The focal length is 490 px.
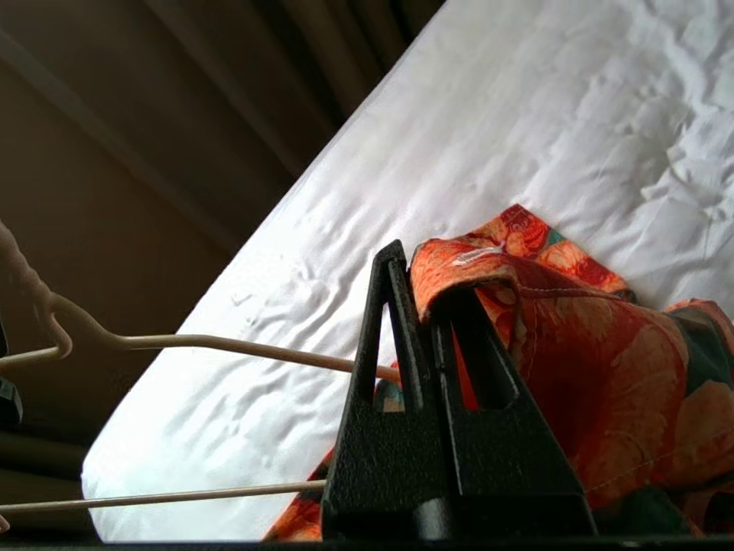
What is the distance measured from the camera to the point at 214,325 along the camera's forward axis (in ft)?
2.19

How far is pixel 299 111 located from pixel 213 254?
0.56 meters

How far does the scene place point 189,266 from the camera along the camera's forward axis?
1.66m

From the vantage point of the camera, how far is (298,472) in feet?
1.67

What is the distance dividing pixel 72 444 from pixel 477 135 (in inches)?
54.12

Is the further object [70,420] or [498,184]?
[70,420]

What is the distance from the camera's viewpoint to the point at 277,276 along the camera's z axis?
66.2cm

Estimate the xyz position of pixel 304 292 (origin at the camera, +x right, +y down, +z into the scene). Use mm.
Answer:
(-79, 21, 631)

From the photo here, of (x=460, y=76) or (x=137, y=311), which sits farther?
(x=137, y=311)

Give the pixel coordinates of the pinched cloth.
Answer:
[573,343]

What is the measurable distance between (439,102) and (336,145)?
164 millimetres

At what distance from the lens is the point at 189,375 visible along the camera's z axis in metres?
0.64

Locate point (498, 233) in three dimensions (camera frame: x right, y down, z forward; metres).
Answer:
(0.147, -0.047, 0.546)

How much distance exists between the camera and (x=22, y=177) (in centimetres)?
124.9

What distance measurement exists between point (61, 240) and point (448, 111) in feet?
3.89

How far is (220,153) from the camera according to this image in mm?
1562

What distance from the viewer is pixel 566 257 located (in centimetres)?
49.0

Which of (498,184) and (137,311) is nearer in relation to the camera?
(498,184)
